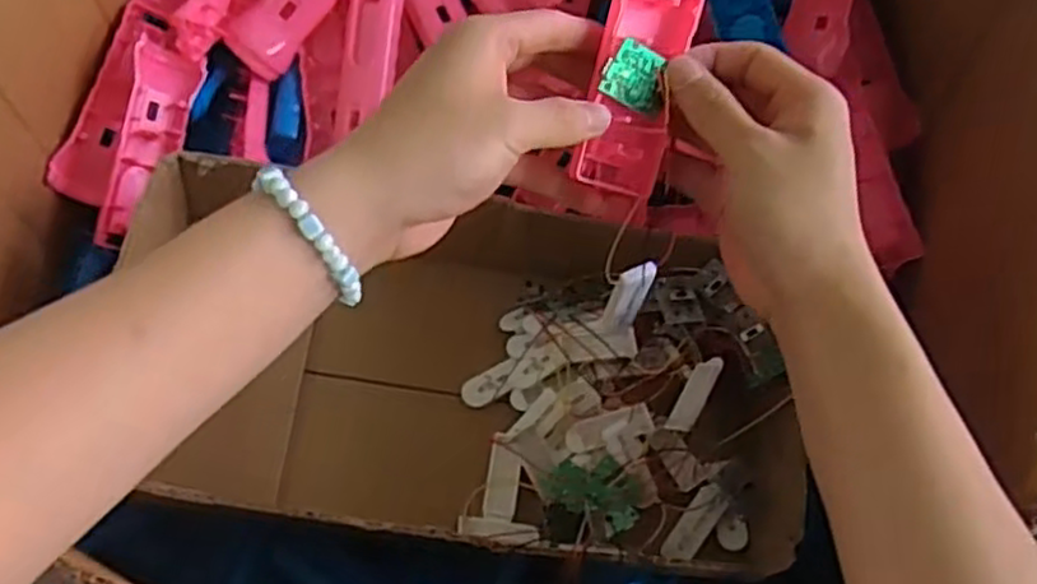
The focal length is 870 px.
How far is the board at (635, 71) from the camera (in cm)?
38.9
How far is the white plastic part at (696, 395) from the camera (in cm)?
57.6
